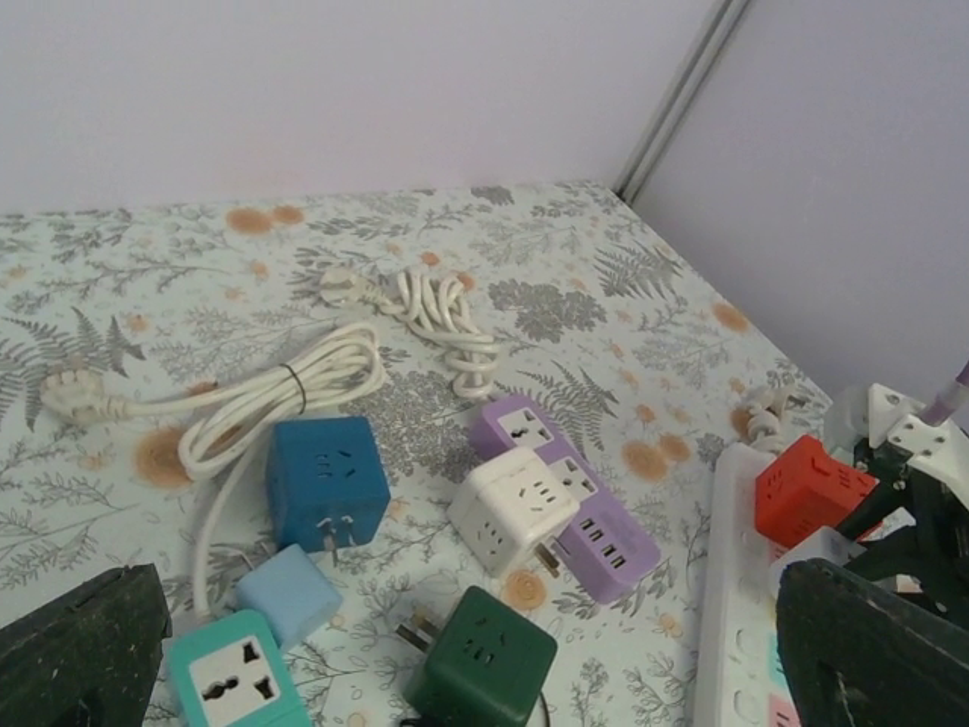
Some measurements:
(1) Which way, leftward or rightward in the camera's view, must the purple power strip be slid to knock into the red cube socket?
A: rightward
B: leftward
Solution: A
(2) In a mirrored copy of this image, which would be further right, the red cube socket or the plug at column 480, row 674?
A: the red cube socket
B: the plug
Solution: B
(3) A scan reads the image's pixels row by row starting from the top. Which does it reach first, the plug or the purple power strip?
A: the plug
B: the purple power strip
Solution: B
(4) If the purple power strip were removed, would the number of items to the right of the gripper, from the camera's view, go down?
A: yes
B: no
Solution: A
